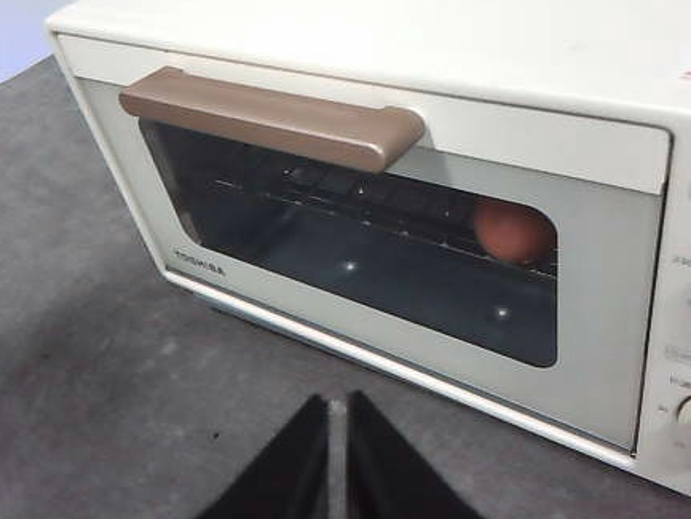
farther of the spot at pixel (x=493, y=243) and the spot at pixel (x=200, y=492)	the spot at pixel (x=200, y=492)
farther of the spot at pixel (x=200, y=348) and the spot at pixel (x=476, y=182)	the spot at pixel (x=200, y=348)
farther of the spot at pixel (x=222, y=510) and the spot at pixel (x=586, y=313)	the spot at pixel (x=586, y=313)
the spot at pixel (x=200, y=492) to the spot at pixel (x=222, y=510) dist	310 millimeters
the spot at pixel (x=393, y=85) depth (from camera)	249 millimeters
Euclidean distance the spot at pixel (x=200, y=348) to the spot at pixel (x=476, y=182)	252 millimeters
